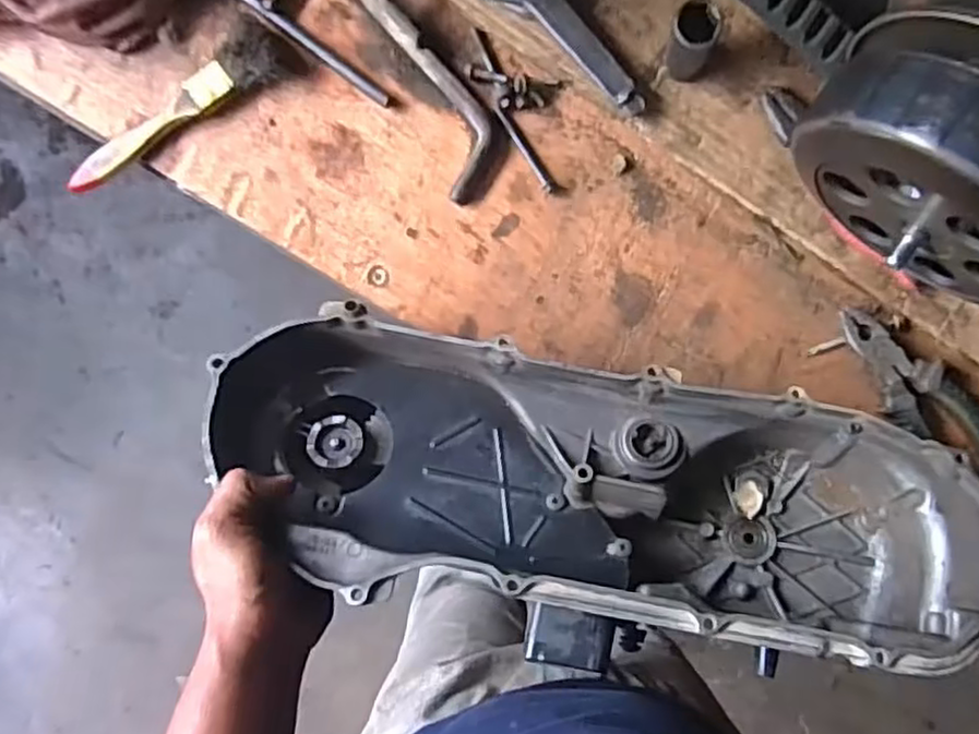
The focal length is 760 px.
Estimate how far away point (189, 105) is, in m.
0.478
